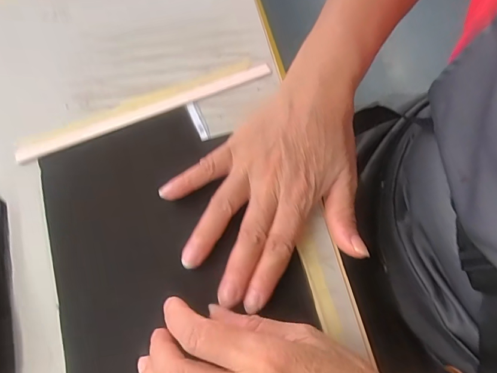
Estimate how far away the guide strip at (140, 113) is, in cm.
33.9
